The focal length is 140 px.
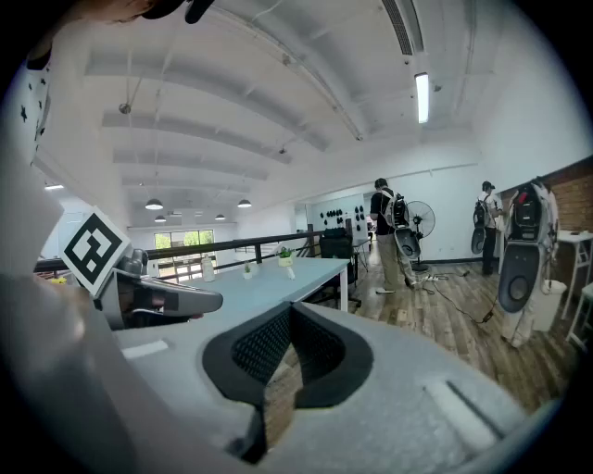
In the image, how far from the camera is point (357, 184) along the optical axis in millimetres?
3545

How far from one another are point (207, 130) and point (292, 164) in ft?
9.965

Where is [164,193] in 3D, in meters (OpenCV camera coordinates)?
(-5.031, -1.507, 4.231)

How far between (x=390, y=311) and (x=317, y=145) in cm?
428.5

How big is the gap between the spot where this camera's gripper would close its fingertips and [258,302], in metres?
0.533

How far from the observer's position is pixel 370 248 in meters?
4.782

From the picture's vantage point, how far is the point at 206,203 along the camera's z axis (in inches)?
224.67

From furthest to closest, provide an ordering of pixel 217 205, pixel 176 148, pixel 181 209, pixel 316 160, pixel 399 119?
pixel 217 205
pixel 181 209
pixel 316 160
pixel 176 148
pixel 399 119

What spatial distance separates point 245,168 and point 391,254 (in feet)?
16.793

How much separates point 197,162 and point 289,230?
153.54 inches

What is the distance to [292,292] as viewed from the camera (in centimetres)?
63.5

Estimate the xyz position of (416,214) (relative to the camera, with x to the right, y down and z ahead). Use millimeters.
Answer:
(2606, -384, 2390)

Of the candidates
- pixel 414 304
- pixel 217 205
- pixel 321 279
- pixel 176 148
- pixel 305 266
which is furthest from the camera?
pixel 217 205

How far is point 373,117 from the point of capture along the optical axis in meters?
2.378

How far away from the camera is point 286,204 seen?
5.324m

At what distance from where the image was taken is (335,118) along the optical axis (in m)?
2.698

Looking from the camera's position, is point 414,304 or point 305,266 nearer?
point 305,266

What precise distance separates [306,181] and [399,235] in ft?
11.847

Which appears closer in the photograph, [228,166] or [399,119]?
[399,119]

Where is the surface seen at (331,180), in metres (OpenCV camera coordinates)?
(1.155, -1.594, 4.031)

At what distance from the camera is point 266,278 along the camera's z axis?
903 millimetres

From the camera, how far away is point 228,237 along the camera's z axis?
6283 mm

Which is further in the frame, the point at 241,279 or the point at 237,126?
the point at 237,126

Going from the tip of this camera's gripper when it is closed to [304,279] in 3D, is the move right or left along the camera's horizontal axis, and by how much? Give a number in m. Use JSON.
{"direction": "right", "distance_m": 0.074}

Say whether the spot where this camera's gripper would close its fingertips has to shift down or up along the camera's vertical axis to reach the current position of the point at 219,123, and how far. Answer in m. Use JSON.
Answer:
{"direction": "up", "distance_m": 2.619}

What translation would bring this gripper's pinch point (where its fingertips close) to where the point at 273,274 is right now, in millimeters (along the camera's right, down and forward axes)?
(-133, 250, 873)

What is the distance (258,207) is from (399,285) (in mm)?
5551
